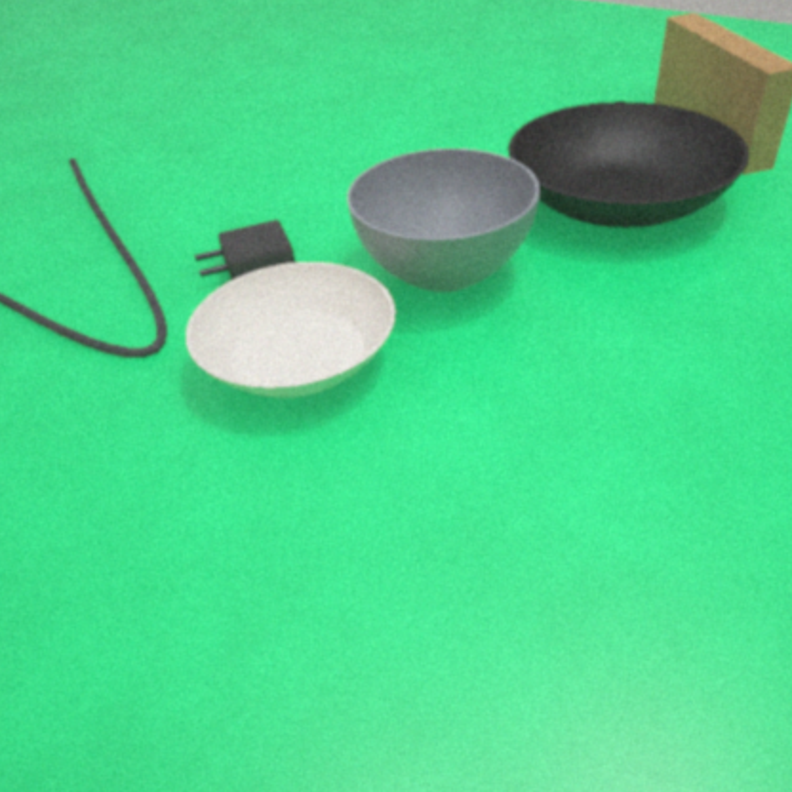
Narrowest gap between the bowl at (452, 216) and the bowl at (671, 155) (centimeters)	1.4 cm
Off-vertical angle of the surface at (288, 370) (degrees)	90 degrees
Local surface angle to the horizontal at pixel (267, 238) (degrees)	1 degree
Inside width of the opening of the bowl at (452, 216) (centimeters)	10.1 cm
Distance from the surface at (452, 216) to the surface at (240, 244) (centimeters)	12.9 cm
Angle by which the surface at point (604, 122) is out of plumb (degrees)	33 degrees
